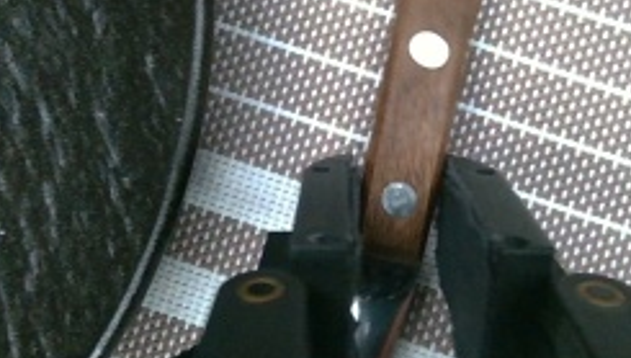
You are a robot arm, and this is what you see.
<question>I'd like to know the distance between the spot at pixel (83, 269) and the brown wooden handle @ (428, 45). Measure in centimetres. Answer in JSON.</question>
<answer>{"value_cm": 7.0}</answer>
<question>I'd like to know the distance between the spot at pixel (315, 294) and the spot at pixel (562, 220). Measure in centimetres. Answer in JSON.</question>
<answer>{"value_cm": 6.4}</answer>
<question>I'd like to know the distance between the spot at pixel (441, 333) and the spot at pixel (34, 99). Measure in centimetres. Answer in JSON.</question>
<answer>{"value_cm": 9.1}</answer>
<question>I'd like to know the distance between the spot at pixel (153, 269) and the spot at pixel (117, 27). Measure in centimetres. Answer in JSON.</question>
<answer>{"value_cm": 4.3}</answer>
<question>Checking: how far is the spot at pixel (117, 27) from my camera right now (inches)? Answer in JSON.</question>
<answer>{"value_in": 4.0}</answer>
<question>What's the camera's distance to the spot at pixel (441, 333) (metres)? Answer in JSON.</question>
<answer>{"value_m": 0.113}</answer>
